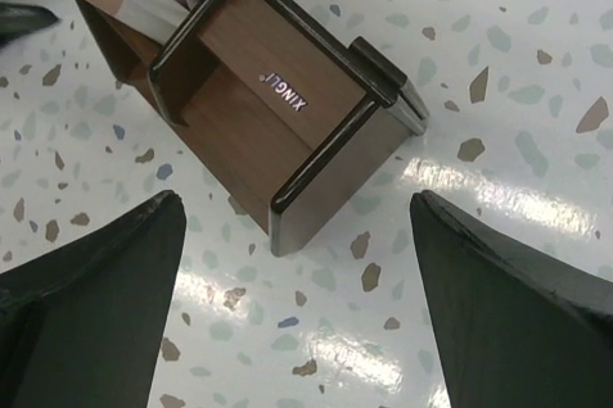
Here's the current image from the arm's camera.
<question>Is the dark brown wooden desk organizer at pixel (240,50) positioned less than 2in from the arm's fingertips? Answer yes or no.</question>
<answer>no</answer>
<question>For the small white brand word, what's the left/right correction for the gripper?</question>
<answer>left 0.3in</answer>
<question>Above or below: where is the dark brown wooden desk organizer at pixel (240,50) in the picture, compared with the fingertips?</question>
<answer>above</answer>
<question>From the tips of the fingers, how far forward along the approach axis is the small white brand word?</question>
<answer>3.9in</answer>
